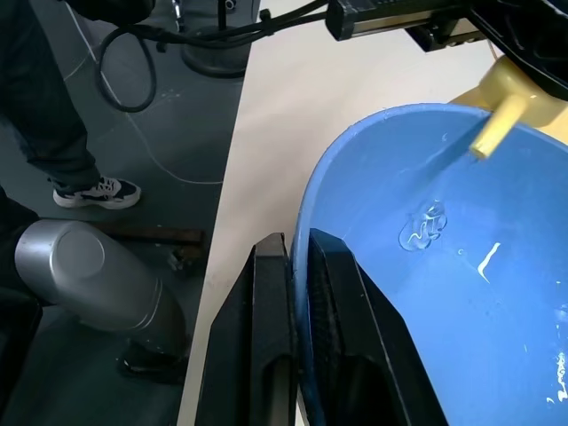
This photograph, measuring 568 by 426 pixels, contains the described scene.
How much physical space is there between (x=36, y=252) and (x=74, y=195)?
2.508 feet

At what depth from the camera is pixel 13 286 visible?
34.8 centimetres

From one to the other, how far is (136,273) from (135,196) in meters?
0.716

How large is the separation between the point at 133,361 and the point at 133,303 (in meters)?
0.401

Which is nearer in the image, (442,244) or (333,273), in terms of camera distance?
(333,273)

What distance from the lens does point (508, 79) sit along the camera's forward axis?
4.95 inches

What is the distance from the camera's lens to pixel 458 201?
14.2cm

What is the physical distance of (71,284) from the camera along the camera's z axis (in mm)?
355

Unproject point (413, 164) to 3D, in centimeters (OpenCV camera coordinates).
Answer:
(4.9, -1.7, 12.7)

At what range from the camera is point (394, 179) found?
0.128 m

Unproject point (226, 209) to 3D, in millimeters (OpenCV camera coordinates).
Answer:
(-50, -3, 332)

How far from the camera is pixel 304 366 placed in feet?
0.232

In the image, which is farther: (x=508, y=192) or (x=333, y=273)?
(x=508, y=192)

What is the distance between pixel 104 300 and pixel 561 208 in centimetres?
40.9

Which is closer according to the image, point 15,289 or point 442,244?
point 442,244

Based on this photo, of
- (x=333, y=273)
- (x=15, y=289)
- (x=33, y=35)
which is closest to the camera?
(x=333, y=273)

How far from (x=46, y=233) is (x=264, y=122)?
0.261 meters

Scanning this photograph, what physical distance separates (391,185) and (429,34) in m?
0.059

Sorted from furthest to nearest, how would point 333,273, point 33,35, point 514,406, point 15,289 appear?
point 33,35
point 15,289
point 514,406
point 333,273

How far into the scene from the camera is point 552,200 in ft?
0.438

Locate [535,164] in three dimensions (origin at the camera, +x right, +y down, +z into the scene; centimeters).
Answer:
(9.6, -1.8, 13.0)

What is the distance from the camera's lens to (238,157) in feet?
1.215

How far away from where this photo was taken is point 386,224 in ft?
0.449
